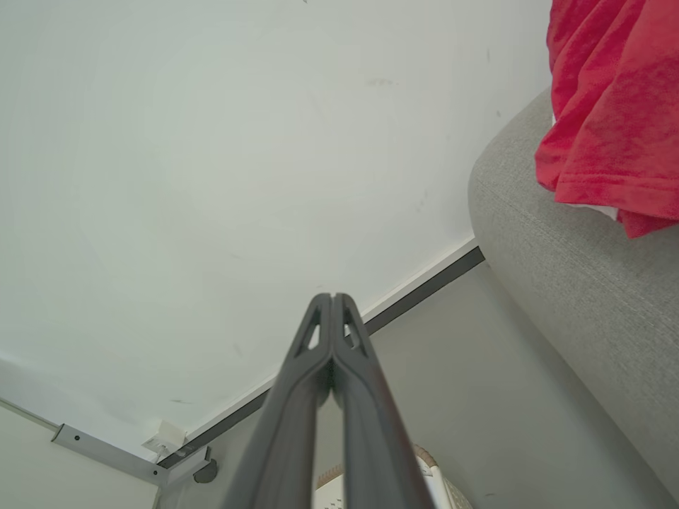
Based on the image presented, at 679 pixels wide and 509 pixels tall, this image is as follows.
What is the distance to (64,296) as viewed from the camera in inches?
29.18

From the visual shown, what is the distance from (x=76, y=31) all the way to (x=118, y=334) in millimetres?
613

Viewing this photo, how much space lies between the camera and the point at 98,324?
30.78 inches

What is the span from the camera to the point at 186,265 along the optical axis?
0.723m

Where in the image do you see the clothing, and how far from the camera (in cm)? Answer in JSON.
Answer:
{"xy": [663, 106], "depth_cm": 15.3}

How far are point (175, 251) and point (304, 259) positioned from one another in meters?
0.264

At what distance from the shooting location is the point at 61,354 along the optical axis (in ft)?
2.685

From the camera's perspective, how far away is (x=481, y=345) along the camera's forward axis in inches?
24.74

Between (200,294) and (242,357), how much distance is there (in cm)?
20.9

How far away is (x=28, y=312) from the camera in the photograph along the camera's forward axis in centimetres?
75.5

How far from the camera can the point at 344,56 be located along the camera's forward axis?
1.850ft

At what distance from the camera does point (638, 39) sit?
159 millimetres

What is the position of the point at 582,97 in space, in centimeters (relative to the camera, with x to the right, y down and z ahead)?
(14.6, -9.5, 21.1)

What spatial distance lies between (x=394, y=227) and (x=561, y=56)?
1.597ft

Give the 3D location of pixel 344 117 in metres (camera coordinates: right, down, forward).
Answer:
(0.006, -0.233, 0.607)

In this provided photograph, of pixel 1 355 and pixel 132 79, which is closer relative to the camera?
pixel 132 79

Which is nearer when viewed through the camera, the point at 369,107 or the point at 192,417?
the point at 369,107

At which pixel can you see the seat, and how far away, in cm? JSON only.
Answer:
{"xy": [628, 304], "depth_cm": 20.3}

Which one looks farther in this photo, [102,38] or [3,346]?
[3,346]
